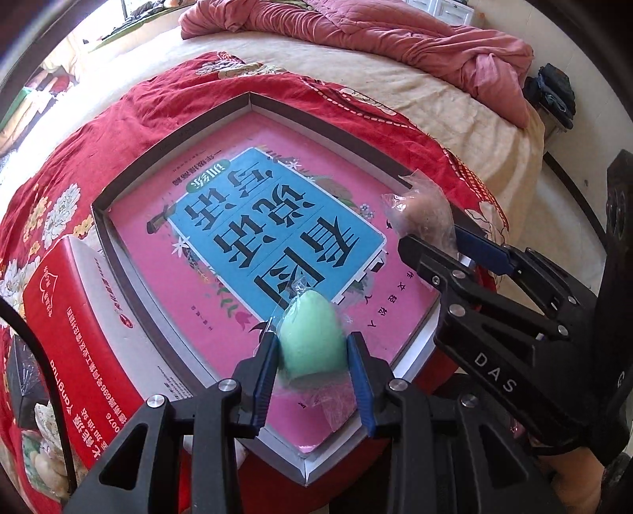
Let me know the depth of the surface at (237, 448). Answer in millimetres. The camera is 98 millimetres from the surface at (237, 448).
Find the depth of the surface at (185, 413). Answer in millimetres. Around 65 millimetres.
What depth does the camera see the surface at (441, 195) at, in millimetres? 137 millimetres or so.
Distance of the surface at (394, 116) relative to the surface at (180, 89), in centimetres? My estimate is 35.7 centimetres.
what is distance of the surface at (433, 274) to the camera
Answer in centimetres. Depth: 11.3 centimetres.
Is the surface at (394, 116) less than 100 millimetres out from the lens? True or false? False.
